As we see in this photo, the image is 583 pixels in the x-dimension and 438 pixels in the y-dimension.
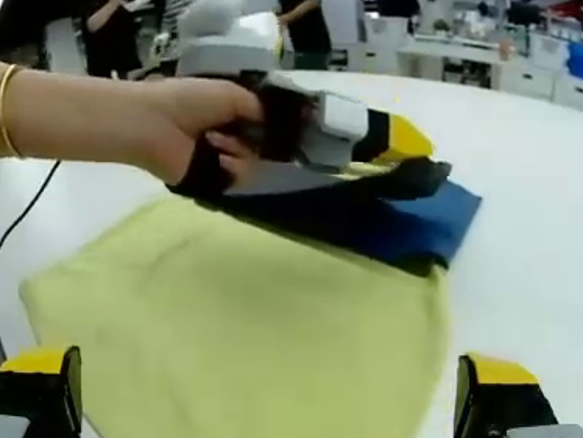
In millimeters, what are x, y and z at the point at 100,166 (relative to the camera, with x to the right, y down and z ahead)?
(-349, -95, 531)

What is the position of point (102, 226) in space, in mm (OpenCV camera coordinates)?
(-226, 12, 352)

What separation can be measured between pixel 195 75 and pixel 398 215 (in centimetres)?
23.2

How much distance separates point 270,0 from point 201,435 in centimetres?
332.5

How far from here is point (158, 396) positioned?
175 mm

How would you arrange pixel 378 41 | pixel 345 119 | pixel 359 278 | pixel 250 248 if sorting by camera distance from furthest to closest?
1. pixel 378 41
2. pixel 250 248
3. pixel 359 278
4. pixel 345 119

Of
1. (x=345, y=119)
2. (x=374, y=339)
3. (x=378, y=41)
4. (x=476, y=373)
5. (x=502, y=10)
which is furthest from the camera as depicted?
(x=502, y=10)

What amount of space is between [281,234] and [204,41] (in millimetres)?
191

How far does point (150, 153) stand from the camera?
0.172 meters

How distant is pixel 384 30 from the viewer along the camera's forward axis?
2.115m

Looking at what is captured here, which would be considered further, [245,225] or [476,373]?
[245,225]

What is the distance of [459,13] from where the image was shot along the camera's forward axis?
14.559ft

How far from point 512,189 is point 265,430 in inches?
15.23

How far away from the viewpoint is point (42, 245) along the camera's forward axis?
0.323 m

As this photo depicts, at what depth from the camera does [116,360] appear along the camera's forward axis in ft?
0.646

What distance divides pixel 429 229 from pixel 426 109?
0.473 metres

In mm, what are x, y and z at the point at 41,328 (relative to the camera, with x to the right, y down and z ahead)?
(-213, 99, 216)

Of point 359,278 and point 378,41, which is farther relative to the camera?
point 378,41

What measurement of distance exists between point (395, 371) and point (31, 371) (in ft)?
0.619

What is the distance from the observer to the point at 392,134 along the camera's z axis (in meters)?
0.204

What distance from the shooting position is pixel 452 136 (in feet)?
1.694

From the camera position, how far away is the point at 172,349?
0.207 metres
